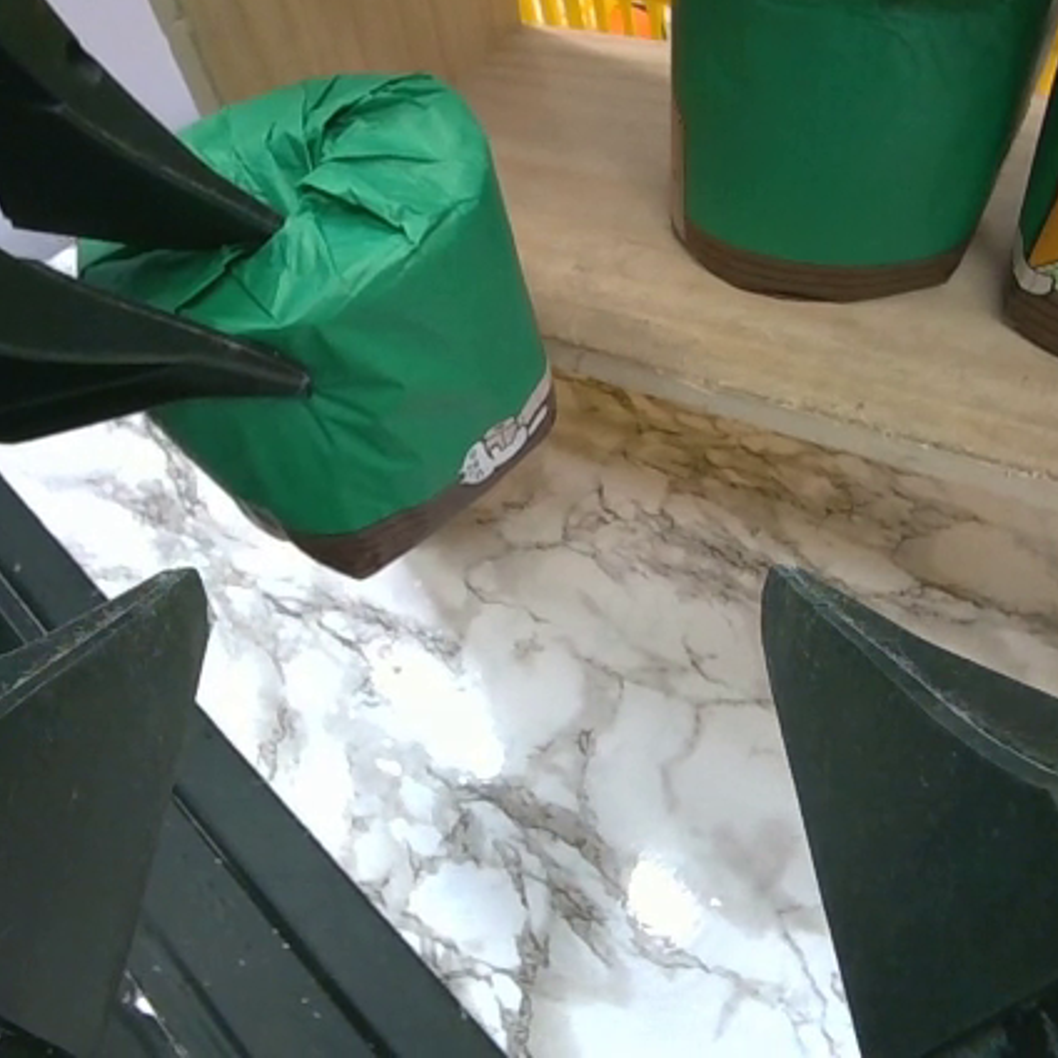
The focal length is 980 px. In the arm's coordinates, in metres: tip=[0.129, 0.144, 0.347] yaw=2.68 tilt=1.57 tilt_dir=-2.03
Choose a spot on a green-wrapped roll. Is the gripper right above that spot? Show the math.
Green-wrapped roll: pixel (864, 3)
Where the gripper would land: (635, 1024)
Gap right in the image ≈ 0.098 m
Gap up in the image ≈ 0.176 m
Image right, in the arm's axes = (cos(yaw), sin(yaw)) = (cos(2.68), sin(2.68)) = (-0.895, 0.445)
Image up, in the arm's axes = (-sin(yaw), cos(yaw)) = (-0.445, -0.895)
Move = gap right × image right + gap up × image up = 0.098 × (-0.895, 0.445) + 0.176 × (-0.445, -0.895) = (-0.166, -0.114) m
Goal = tip + move = (0.129, 0.144) + (-0.166, -0.114) = (-0.037, 0.030) m
Distance to move = √((-0.166)² + (-0.114)²) = 0.201 m
Lined up (within 0.02 m)? 0.201 ≥ 0.02, so no
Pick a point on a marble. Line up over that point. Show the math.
Marble: pixel (520, 727)
Where the gripper would land: (635, 1024)
Gap right in the image ≈ -0.047 m
Gap up in the image ≈ 0.135 m
Image right, in the arm's axes = (cos(yaw), sin(yaw)) = (cos(2.68), sin(2.68)) = (-0.895, 0.445)
Image up, in the arm's axes = (-sin(yaw), cos(yaw)) = (-0.445, -0.895)
Move = gap right × image right + gap up × image up = -0.047 × (-0.895, 0.445) + 0.135 × (-0.445, -0.895) = (-0.018, -0.142) m
Goal = tip + move = (0.129, 0.144) + (-0.018, -0.142) = (0.111, 0.002) m
Distance to move = √((-0.018)² + (-0.142)²) = 0.143 m
Lined up already (within 0.02 m)? 0.143 ≥ 0.02, so no
